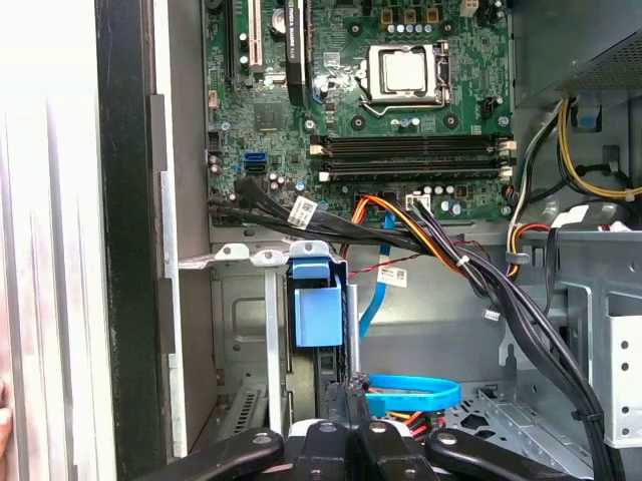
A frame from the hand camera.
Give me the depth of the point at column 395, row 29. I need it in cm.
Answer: 31.4 cm
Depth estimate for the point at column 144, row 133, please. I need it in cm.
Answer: 15.7 cm
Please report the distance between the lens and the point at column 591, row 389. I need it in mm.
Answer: 214 mm
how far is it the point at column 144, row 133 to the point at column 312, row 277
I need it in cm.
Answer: 9.0 cm
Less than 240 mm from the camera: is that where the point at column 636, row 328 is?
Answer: Yes
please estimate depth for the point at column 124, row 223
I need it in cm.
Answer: 15.8 cm
